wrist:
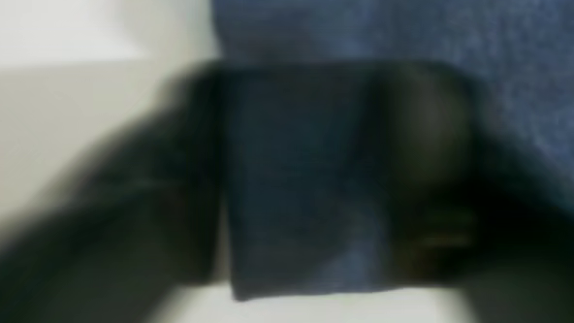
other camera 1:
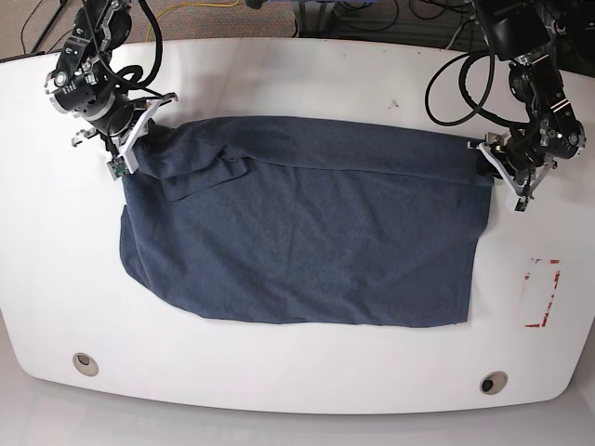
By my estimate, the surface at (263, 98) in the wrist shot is 10 centimetres from the camera.
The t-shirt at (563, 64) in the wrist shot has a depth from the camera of 11 centimetres.
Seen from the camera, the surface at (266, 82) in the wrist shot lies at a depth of 10 centimetres.
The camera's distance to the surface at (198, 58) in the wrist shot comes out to 11 centimetres.
